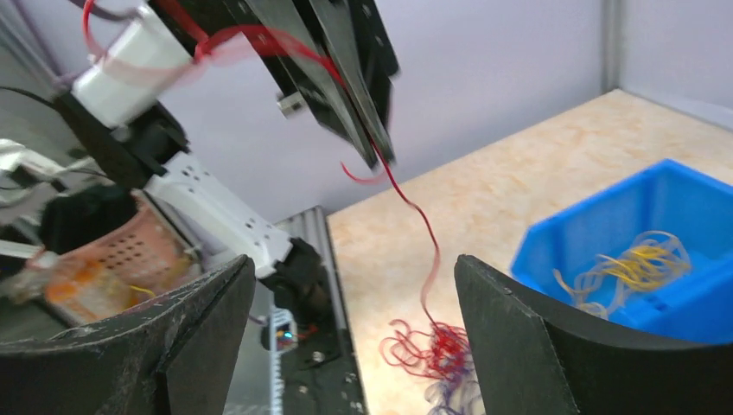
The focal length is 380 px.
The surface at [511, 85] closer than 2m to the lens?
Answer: yes
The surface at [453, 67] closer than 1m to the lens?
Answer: yes
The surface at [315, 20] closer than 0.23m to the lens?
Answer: yes
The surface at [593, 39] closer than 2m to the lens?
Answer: yes
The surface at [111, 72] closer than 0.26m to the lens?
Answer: no
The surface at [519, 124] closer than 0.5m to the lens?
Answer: no
